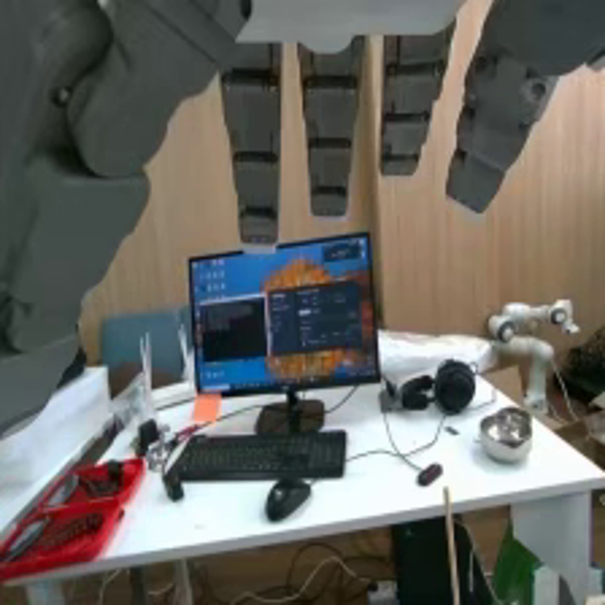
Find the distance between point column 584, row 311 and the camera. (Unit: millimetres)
2822 mm
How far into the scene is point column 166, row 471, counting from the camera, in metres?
0.951 m
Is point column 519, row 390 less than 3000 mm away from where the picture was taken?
yes
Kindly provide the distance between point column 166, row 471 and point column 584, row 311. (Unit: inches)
123.5 in
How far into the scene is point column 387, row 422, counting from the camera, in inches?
40.5 in
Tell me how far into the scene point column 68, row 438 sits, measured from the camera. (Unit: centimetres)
112.0 cm
